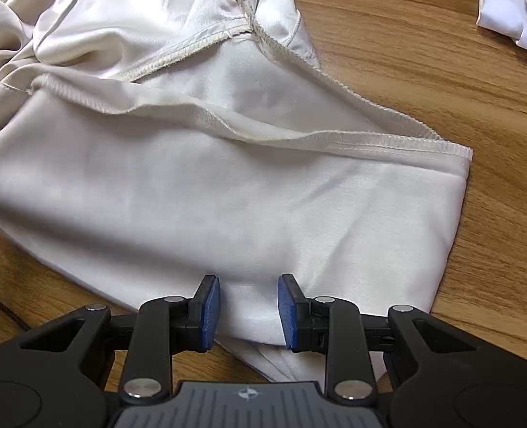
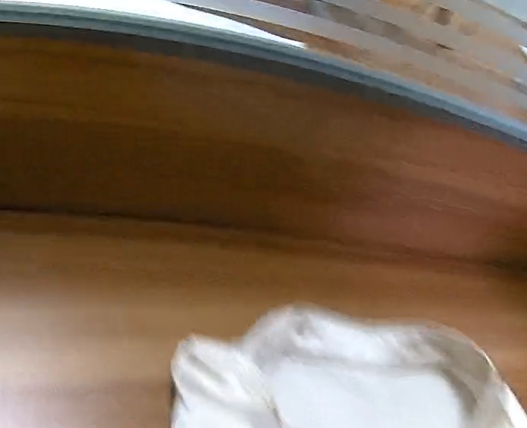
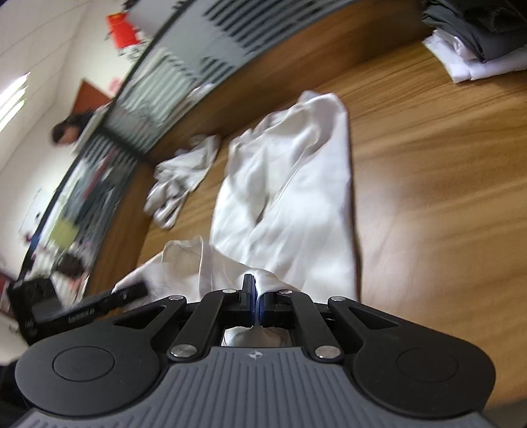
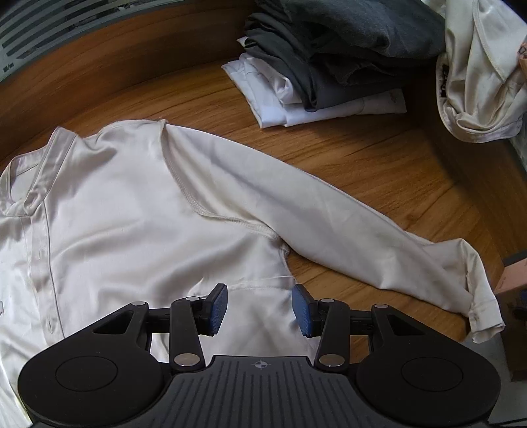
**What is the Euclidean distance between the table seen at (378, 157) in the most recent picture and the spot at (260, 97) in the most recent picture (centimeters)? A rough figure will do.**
It comes to 19 centimetres.

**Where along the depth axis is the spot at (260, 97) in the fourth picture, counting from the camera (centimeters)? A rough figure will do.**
Roughly 30 centimetres.

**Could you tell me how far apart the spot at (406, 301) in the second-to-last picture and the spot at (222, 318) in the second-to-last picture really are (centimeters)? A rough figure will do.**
The distance is about 21 centimetres.

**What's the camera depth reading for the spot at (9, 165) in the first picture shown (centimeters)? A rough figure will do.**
Around 15 centimetres.

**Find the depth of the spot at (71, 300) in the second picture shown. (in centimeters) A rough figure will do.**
It's roughly 30 centimetres from the lens.

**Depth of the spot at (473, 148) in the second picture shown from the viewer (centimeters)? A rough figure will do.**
36 centimetres or so.

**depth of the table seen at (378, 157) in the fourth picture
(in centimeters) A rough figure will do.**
Somewhere near 32 centimetres.

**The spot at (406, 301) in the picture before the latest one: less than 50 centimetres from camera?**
Yes

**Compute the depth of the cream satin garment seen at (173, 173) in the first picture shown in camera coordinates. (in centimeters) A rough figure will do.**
Roughly 16 centimetres.

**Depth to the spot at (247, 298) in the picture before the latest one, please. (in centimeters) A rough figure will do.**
10 centimetres, roughly.

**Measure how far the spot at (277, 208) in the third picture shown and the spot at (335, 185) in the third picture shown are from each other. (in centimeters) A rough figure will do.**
It's about 9 centimetres.

